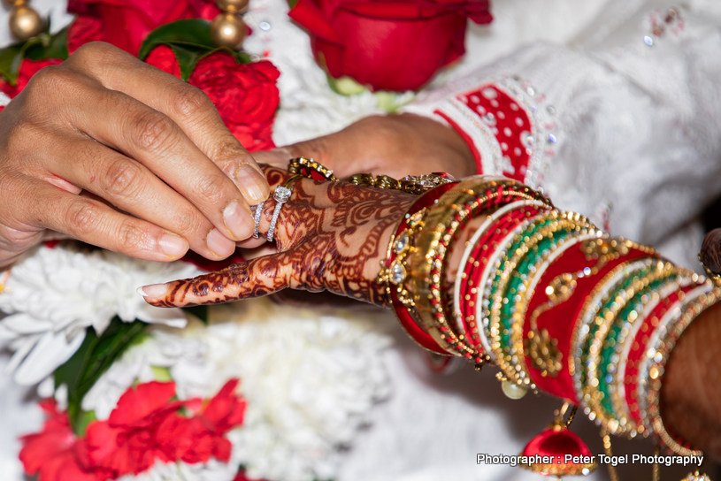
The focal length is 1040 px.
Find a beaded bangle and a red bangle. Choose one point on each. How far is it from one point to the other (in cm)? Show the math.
Beaded bangle: pixel (441, 244), depth ~ 38.3 cm
Red bangle: pixel (567, 313), depth ~ 36.0 cm
Offset across the image ~ 4.8 cm
Depth offset = 38.3 - 36.0 = 2.3 cm
Total distance = sqrt(offset across the image**2 + depth offset**2) = sqrt(4.8**2 + 2.3**2) = 5.3 cm
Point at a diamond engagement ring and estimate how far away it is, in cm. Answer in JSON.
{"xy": [279, 202], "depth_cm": 44.9}
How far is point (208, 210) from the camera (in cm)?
41.4
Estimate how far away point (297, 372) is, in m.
0.544
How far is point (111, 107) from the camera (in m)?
0.413
